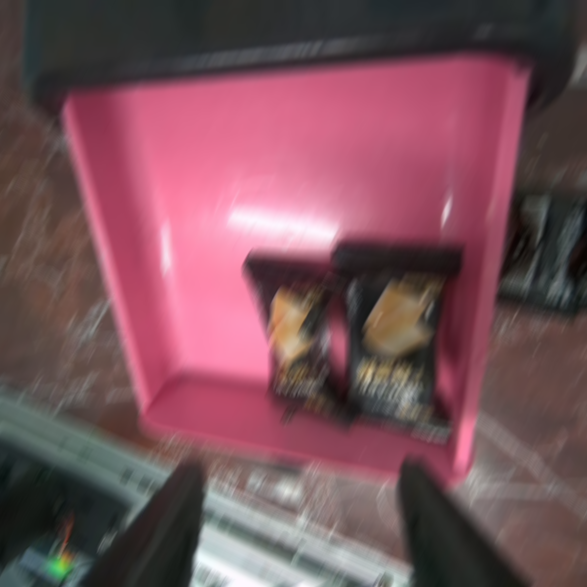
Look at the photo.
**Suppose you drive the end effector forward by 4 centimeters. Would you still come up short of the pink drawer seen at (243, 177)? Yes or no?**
yes

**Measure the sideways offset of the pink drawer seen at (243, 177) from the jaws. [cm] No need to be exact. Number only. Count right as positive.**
-3

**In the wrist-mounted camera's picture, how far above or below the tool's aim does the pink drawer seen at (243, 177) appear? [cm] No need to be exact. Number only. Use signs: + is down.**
-6

